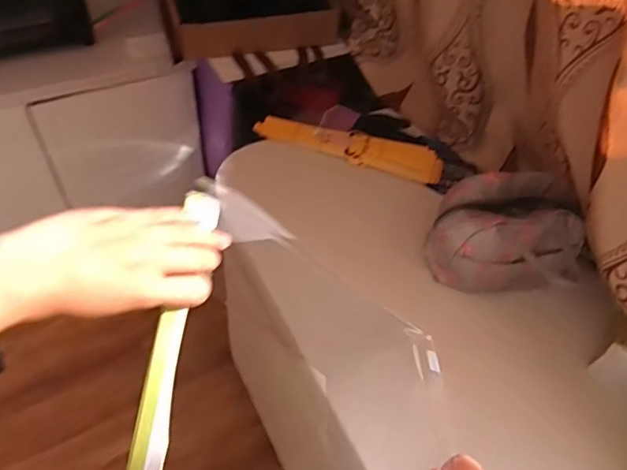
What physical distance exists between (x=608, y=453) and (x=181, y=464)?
95.4cm

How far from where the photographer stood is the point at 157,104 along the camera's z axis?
4.172 feet

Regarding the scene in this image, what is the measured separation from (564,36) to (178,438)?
3.875 ft

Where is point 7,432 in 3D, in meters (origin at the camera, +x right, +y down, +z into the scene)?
(-0.761, 0.491, 1.259)

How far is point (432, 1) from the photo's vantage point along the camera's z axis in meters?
0.96

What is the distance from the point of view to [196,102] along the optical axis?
4.284 ft

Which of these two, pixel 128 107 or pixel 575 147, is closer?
pixel 575 147

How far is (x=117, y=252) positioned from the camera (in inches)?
12.28

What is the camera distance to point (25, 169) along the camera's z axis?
1.23 meters

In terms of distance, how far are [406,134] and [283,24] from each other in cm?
36.2

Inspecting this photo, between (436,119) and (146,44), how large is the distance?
703mm

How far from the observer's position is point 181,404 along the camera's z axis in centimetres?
127.5

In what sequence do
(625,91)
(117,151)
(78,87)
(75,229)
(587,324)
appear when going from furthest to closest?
1. (117,151)
2. (78,87)
3. (587,324)
4. (625,91)
5. (75,229)

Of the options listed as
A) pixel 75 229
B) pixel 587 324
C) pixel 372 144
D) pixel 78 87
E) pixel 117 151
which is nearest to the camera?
pixel 75 229

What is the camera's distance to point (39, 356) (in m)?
1.34

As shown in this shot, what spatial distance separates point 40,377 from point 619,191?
136.3cm

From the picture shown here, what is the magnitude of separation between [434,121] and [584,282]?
474mm

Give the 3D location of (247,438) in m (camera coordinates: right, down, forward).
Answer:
(-0.173, 0.530, 1.321)

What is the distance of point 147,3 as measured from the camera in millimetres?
1266

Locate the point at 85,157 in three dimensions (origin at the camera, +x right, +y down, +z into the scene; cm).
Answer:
(-57.4, -19.6, 127.3)

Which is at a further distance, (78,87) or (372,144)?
(78,87)

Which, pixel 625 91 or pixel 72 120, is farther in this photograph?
pixel 72 120

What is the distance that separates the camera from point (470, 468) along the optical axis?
1.162ft
